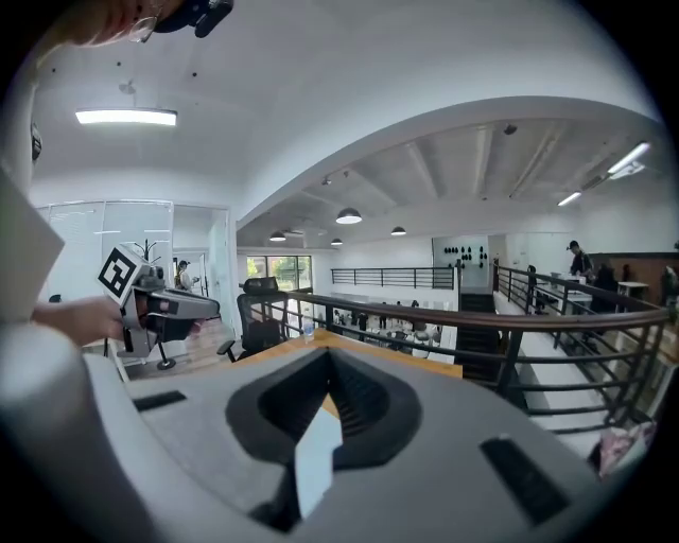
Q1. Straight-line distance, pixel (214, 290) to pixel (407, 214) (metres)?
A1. 6.93m

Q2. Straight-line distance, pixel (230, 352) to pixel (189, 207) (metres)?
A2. 2.33m

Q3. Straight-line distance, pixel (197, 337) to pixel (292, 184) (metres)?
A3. 3.32m

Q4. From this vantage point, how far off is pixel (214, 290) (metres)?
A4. 3.20m

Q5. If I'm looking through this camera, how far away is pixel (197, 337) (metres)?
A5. 2.49m

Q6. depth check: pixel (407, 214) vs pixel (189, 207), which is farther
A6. Pixel (407, 214)

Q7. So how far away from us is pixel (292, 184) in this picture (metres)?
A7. 1.55m

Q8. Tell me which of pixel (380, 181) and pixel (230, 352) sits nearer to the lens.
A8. Pixel (230, 352)

